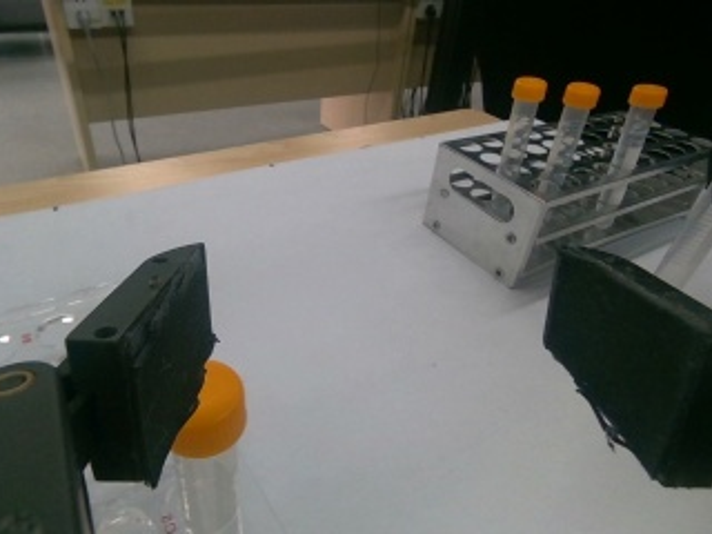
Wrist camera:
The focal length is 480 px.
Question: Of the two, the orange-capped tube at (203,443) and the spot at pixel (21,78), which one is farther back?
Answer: the spot at pixel (21,78)

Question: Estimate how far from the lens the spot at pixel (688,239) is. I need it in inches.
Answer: 10.3in

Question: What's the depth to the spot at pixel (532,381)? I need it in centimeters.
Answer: 28.8cm

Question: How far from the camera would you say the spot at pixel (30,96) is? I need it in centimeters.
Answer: 250.2cm

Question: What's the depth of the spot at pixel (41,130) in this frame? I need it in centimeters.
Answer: 216.3cm

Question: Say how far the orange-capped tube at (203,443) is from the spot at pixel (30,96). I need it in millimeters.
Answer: 3111mm

